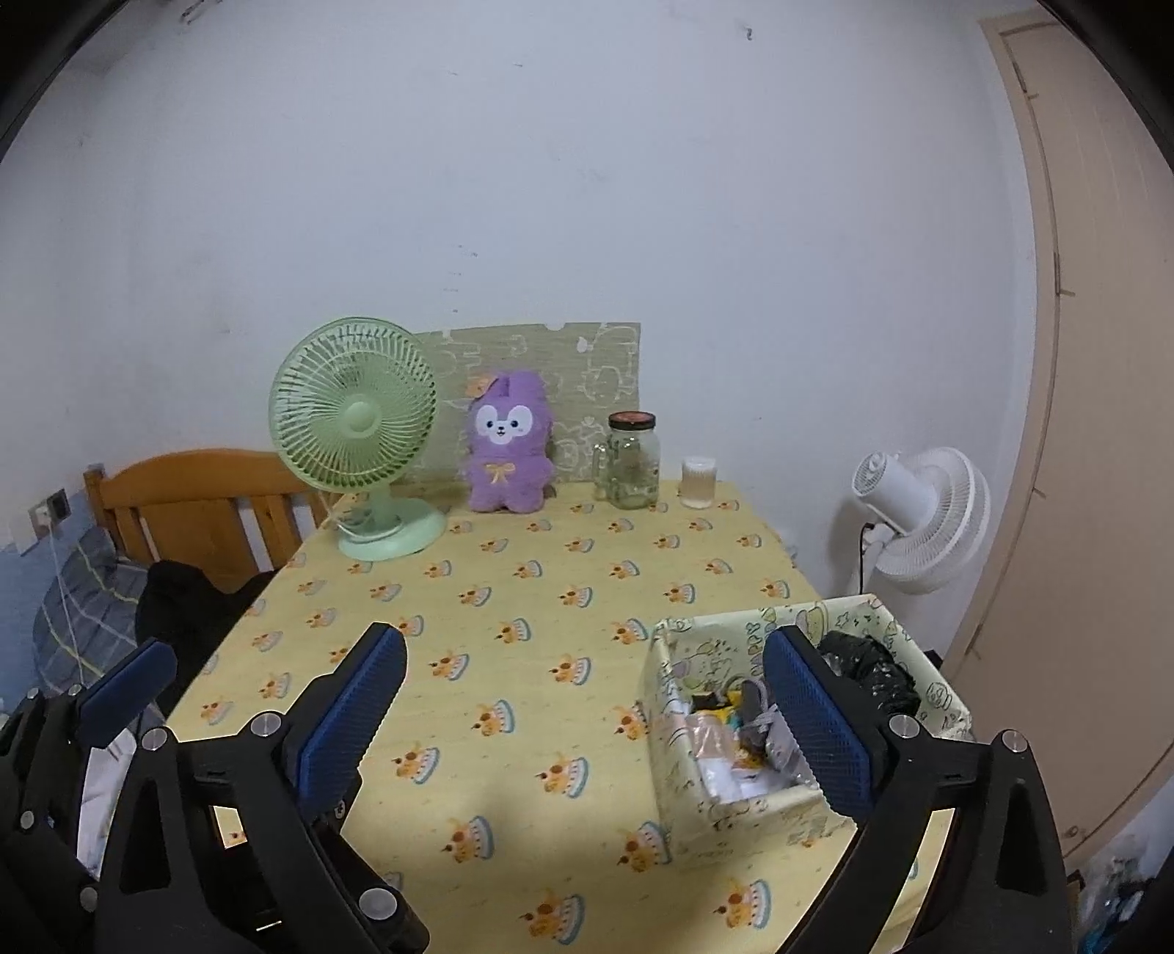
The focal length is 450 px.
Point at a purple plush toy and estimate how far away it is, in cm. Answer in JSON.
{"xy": [507, 468], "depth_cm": 67.3}
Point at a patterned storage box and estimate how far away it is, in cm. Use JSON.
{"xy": [698, 650], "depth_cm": 31.1}
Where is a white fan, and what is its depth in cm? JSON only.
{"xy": [931, 498], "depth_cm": 63.6}
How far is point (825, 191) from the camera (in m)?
0.588
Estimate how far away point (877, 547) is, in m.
0.713
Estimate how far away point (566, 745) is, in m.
0.320
